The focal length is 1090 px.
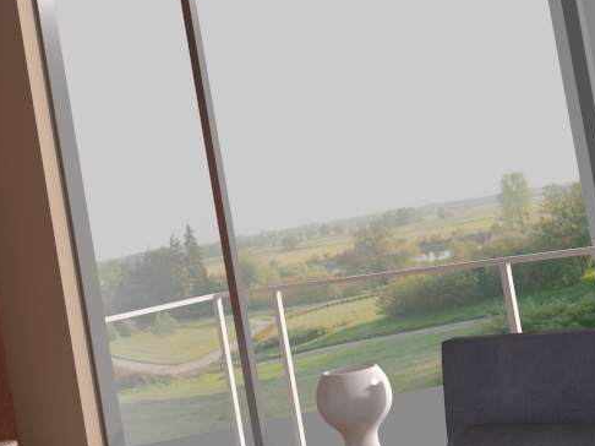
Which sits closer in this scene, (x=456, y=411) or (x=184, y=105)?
(x=456, y=411)

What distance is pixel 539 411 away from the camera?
283 cm

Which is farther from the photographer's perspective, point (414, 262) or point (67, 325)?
point (414, 262)

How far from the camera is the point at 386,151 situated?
877 inches

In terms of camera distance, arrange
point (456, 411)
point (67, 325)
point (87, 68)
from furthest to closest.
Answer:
point (87, 68), point (67, 325), point (456, 411)

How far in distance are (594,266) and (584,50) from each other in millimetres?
20322

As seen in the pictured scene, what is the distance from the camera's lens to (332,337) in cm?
2209

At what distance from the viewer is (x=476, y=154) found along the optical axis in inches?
884

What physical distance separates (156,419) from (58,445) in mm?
16936

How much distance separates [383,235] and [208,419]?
5.07 metres

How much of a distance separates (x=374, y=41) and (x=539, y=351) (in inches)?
783

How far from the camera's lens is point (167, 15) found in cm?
2190

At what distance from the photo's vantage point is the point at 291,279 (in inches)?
867

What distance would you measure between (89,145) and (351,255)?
569cm

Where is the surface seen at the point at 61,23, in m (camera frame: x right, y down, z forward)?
(-4.68, -3.97, 21.70)

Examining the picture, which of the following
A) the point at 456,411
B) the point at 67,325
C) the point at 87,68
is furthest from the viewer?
the point at 87,68

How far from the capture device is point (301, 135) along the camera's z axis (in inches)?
870

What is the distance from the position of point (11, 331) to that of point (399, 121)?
17.6m

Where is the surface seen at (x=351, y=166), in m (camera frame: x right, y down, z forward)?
(1.12, -1.17, 22.19)

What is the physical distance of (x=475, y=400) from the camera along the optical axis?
297cm

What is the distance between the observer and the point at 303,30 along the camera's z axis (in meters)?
22.1

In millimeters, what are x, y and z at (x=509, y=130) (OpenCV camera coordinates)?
(4454, -1938, 22529)
